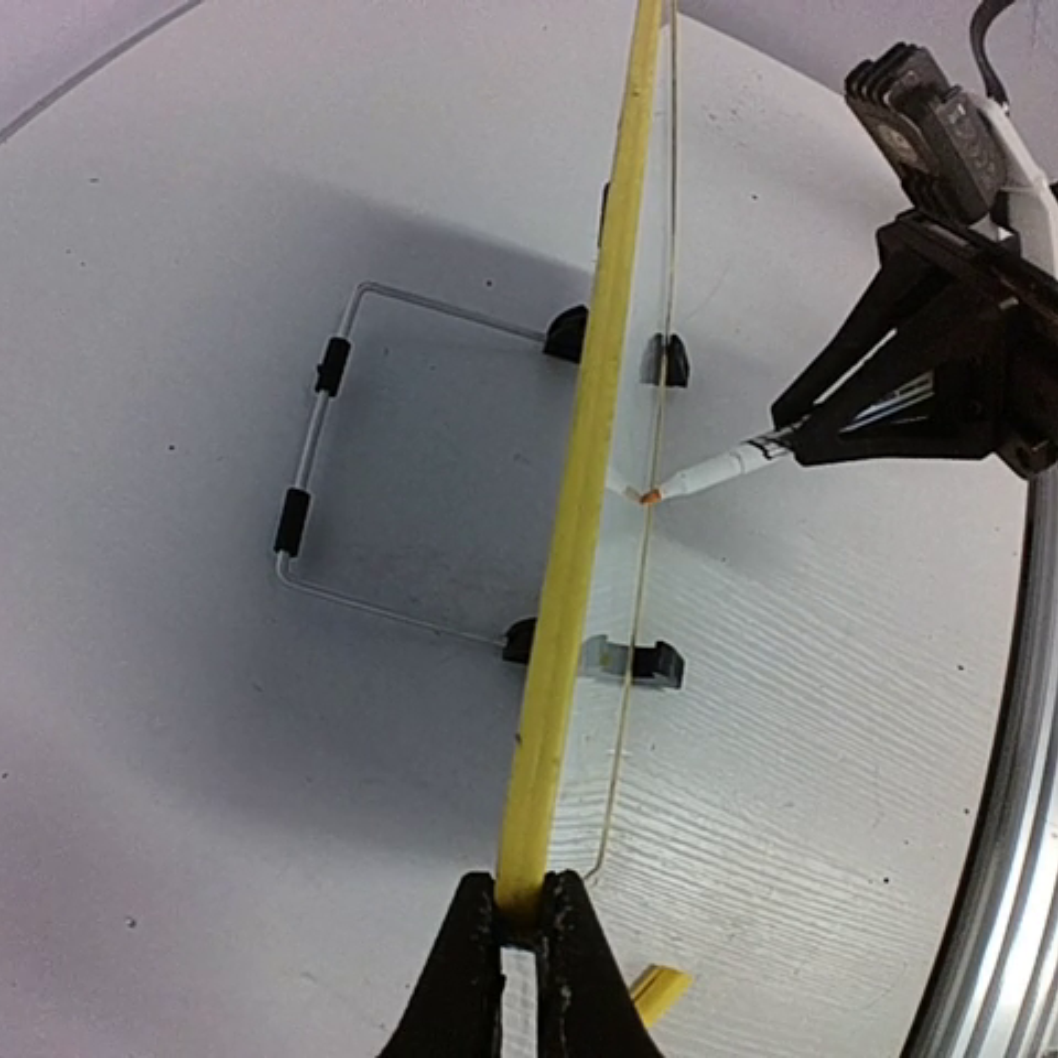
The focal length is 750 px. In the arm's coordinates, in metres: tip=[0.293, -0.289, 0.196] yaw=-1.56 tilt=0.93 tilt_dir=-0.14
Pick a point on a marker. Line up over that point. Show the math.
Marker: pixel (759, 450)
Spot straight below the gripper: (434, 875)
Gap right in the picture ~ 0.092 m
Gap up in the picture ~ 0.131 m
Picture right, in the arm's axes = (cos(yaw), sin(yaw)) = (cos(-1.56), sin(-1.56)) = (0.011, -1.000)
Picture up, in the arm's axes = (-sin(yaw), cos(yaw)) = (1.000, 0.011)
Move = gap right * picture right + gap up * picture up = 0.092 * (0.011, -1.000) + 0.131 * (1.000, 0.011) = (0.132, -0.091) m
Target = tip + move = (0.293, -0.289) + (0.132, -0.091) = (0.425, -0.380) m
Distance to move = sqrt(0.132**2 + (-0.091)**2) = 0.160 m
Lined up already (within 0.02 m)? 0.160 >= 0.02, so no
